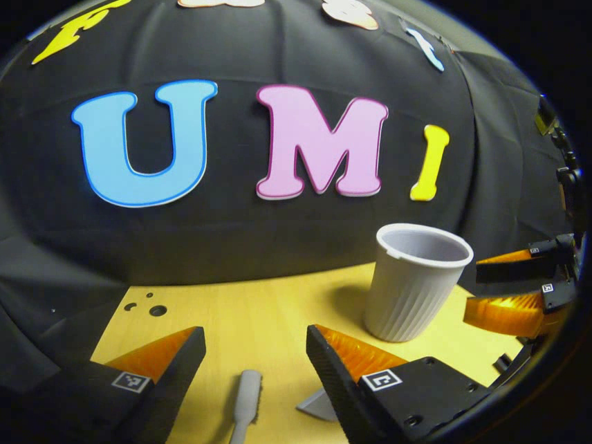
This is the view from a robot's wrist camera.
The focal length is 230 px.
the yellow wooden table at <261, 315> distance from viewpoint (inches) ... 19.7
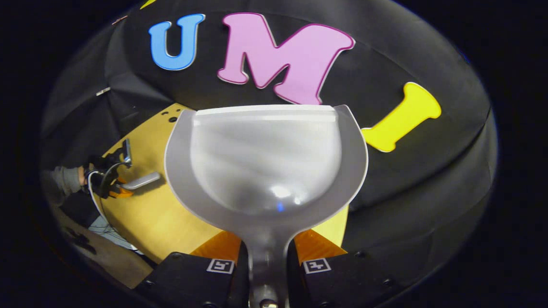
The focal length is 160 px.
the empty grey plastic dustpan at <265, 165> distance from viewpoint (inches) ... 6.5
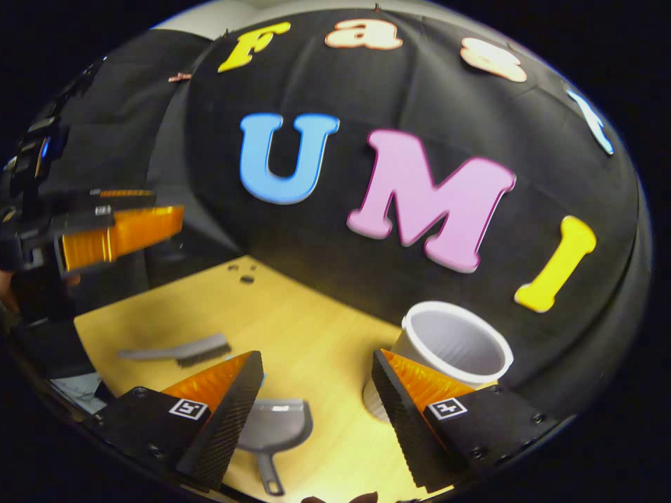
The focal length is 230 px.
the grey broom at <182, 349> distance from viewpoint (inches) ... 13.6
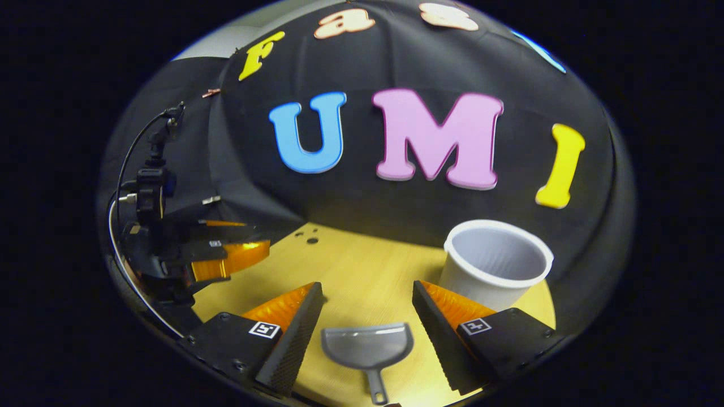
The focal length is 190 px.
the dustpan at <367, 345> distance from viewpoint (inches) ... 12.1
